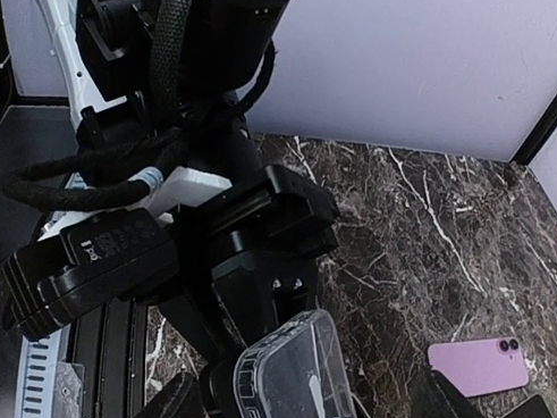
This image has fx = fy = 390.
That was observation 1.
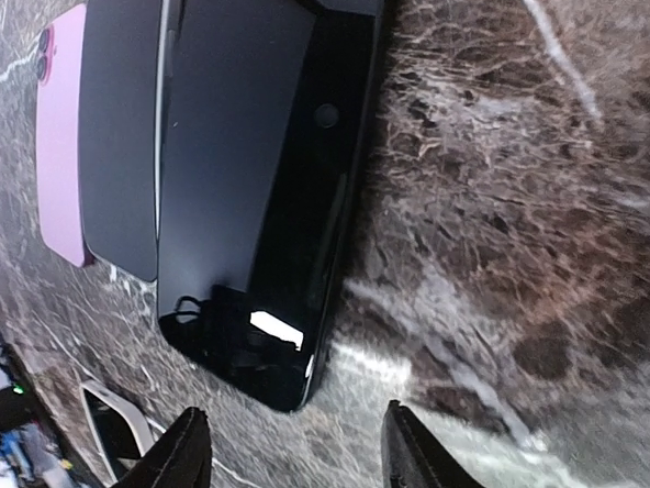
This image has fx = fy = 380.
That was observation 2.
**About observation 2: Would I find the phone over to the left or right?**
left

